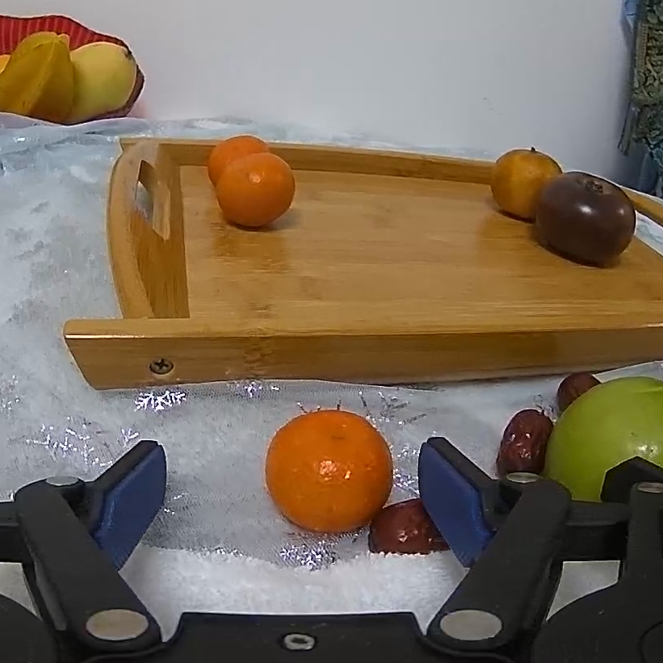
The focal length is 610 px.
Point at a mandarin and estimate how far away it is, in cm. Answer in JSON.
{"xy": [329, 467], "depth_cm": 14.7}
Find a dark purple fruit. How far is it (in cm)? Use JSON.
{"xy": [585, 216], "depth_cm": 32.4}
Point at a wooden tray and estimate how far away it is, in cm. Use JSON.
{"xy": [392, 271], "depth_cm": 29.7}
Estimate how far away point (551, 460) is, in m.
0.170
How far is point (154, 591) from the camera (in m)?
0.135
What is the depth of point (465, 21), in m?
0.723
